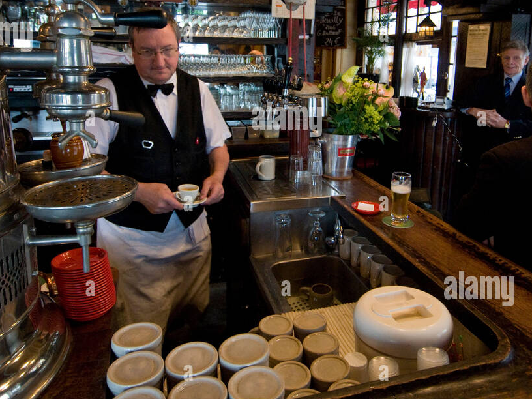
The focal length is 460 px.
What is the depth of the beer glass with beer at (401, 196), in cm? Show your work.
Edges: (400, 171), (401, 227)
Physical size ≈ 22.1 cm
Size in pixels = √((401 - 400)² + (227 - 171)²) = 56 px
Distance = focal length × physical size / size in pixels = 460 × 22.1 / 56 = 181.5 cm
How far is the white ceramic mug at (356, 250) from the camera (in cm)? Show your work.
Edges: (364, 237), (351, 266)
Physical size ≈ 13.0 cm
Size in pixels = √((364 - 351)² + (266 - 237)²) = 32 px
Distance = focal length × physical size / size in pixels = 460 × 13.0 / 32 = 186.9 cm
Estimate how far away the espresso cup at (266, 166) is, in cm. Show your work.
Edges: (265, 155), (265, 180)
Physical size ≈ 13.5 cm
Size in pixels = 180 - 155 = 25 px
Distance = focal length × physical size / size in pixels = 460 × 13.5 / 25 = 248.4 cm
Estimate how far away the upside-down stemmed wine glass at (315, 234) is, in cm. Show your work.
Edges: (316, 209), (315, 254)
Physical size ≈ 20.7 cm
Size in pixels = √((316 - 315)² + (254 - 209)²) = 45 px
Distance = focal length × physical size / size in pixels = 460 × 20.7 / 45 = 211.6 cm
